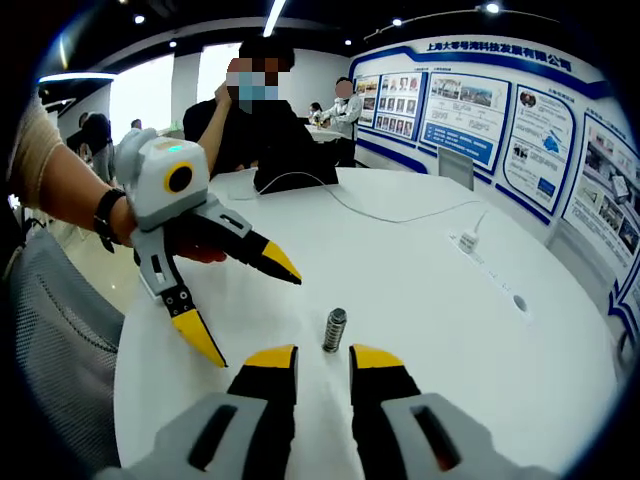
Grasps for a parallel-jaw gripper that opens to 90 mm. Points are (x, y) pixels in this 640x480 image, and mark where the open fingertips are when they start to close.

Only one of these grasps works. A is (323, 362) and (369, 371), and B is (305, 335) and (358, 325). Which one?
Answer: B

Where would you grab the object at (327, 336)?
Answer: [[312, 328], [355, 335]]

